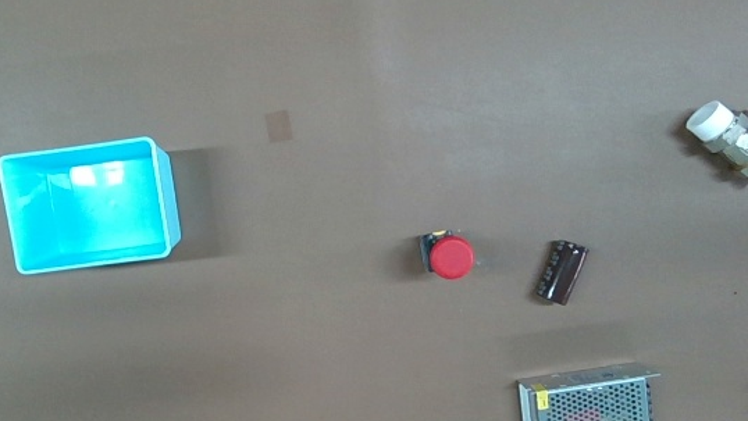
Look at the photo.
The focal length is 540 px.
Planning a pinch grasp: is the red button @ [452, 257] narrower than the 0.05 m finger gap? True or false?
True
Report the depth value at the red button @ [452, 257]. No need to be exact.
About 48 cm
